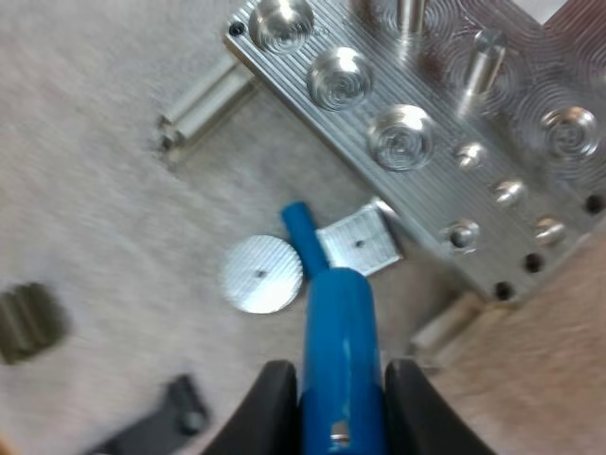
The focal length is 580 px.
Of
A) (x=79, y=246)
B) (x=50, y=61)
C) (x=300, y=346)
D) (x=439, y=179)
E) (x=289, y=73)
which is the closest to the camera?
(x=439, y=179)

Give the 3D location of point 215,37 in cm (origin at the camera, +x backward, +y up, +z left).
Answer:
(-42.1, 14.5, 6.9)

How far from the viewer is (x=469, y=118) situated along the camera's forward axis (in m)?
0.33

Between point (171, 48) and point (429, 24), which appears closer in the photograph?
point (429, 24)

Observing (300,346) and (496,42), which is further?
(300,346)

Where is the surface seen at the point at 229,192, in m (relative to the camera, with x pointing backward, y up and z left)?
(-0.399, 0.031, 0.056)

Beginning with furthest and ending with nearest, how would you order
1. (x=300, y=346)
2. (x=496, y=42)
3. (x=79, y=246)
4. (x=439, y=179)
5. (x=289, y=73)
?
(x=79, y=246) → (x=300, y=346) → (x=289, y=73) → (x=439, y=179) → (x=496, y=42)

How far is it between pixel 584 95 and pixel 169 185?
0.27 meters

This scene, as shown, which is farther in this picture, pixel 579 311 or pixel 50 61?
pixel 50 61

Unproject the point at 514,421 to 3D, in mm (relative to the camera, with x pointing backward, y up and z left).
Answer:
(-357, -113, -125)

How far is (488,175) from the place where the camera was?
324mm

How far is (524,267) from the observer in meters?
0.31

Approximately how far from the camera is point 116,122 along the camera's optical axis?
418 mm

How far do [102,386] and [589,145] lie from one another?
1.098ft

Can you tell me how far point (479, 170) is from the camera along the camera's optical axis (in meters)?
0.33

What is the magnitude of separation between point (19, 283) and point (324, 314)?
1.146 feet

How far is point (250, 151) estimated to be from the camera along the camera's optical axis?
0.40 m

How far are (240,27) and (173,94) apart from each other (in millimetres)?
85

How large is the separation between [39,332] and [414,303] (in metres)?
0.24

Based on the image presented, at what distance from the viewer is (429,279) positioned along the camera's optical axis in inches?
14.75

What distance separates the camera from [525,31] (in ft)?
1.10

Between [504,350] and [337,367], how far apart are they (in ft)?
0.93

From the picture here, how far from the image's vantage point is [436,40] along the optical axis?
34.0 cm
